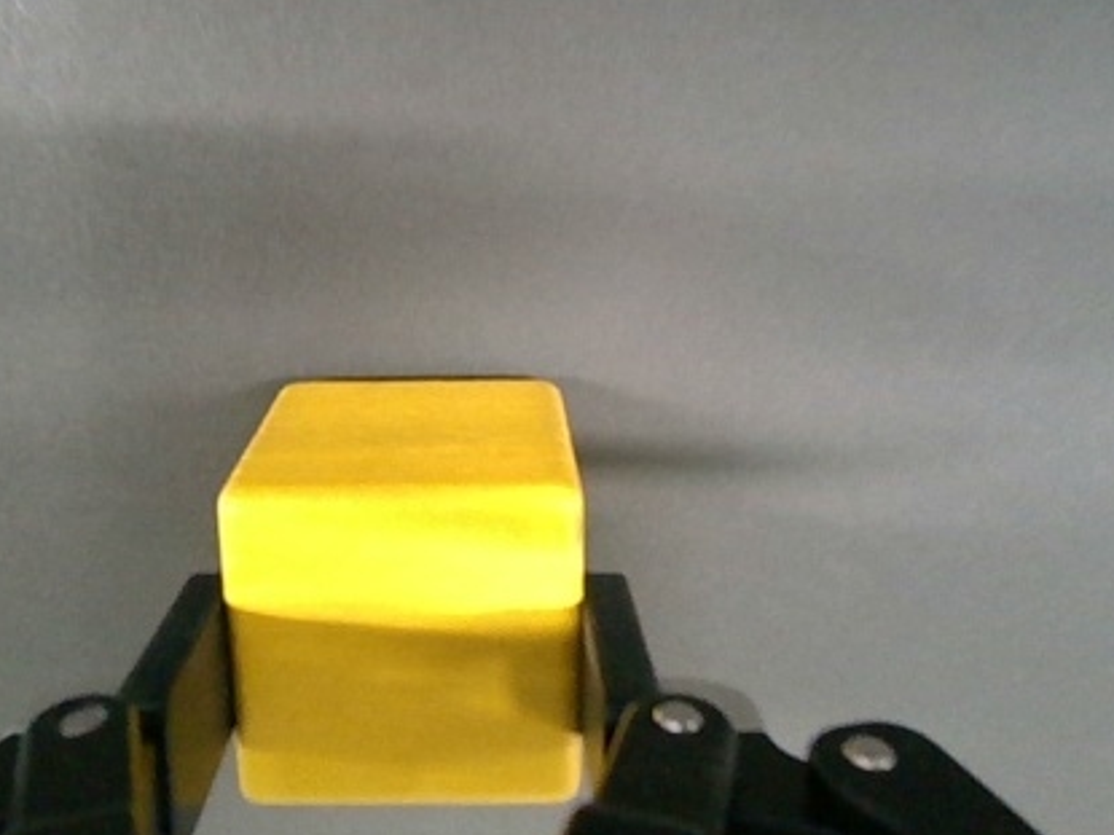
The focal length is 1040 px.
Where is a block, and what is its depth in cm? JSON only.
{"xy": [401, 554], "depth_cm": 14.4}
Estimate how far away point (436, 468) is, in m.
0.151
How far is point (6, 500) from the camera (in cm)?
19.7
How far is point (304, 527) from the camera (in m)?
0.144
